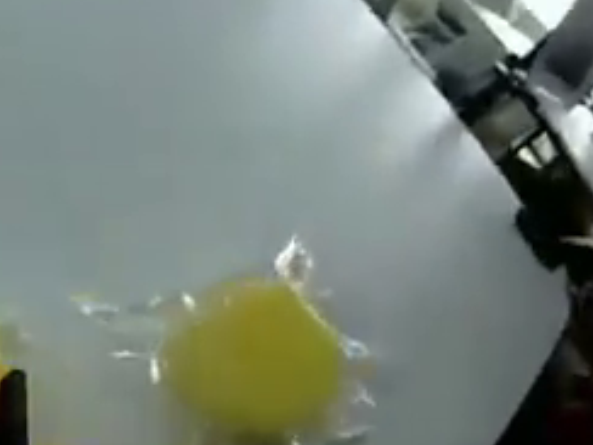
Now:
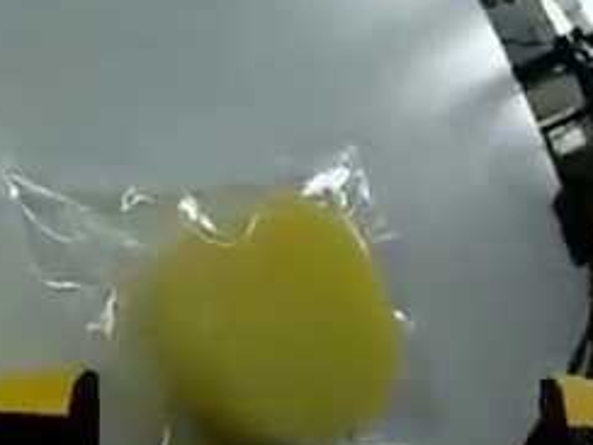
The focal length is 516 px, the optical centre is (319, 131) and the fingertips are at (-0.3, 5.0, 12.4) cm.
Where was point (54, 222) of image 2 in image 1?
[114, 323]
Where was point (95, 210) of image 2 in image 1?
[135, 311]
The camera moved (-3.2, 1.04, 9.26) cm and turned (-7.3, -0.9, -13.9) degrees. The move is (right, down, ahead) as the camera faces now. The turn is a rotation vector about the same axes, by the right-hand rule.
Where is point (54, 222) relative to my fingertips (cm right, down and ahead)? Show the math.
Same point in image 1: (114, 323)
Lens distortion: too large to triangulate
Estimated depth ≈ 13.3 cm
Right of the camera ≈ -7.6 cm
Down from the camera ≈ 2.6 cm
From the fingertips = (right, down, depth) − fingertips = (-7.6, 2.6, 13.3) − (-0.3, 5.0, 12.4) = (-7.3, -2.4, 0.9) cm
Between the fingers? no
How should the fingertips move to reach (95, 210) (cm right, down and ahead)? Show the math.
Same point in image 1: (135, 311)
Lens distortion: too large to triangulate
Estimated depth ≈ 14.5 cm
Right of the camera ≈ -6.8 cm
Down from the camera ≈ 2.4 cm
From the fingertips = (right, down, depth) − fingertips = (-6.8, 2.4, 14.5) − (-0.3, 5.0, 12.4) = (-6.5, -2.6, 2.1) cm
Between the fingers? no
